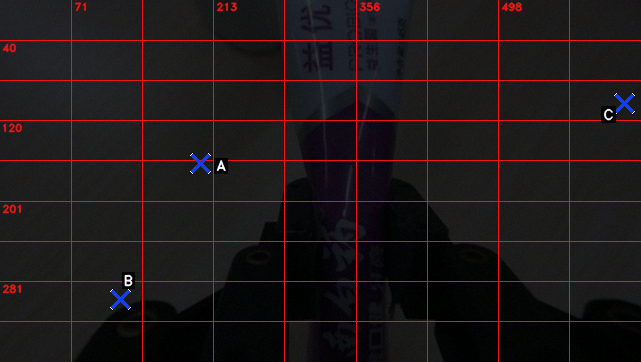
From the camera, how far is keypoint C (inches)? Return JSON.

{"value_in": 7.7}

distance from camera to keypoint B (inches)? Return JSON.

{"value_in": 6.5}

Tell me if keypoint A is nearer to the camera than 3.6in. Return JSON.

{"value": false}

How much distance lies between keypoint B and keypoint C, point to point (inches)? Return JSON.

{"value_in": 12.0}

